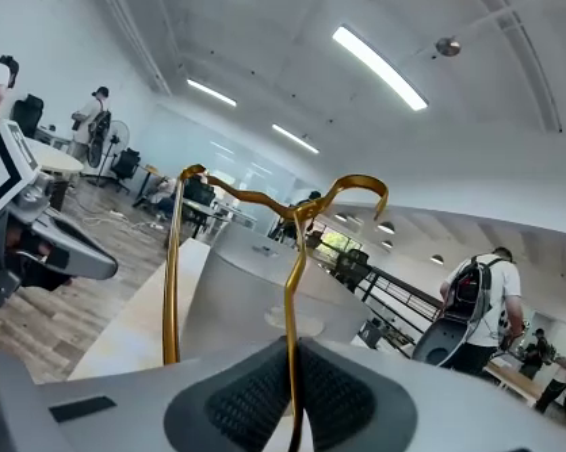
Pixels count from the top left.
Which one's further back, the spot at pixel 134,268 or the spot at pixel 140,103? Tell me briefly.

Looks like the spot at pixel 140,103.

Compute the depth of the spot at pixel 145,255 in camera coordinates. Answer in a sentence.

The depth is 2.55 meters.

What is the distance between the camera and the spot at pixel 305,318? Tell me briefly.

Roughly 0.25 meters from the viewpoint.

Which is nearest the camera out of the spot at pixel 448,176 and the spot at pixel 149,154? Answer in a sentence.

The spot at pixel 448,176 is nearer.

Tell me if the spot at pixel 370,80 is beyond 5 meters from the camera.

No.

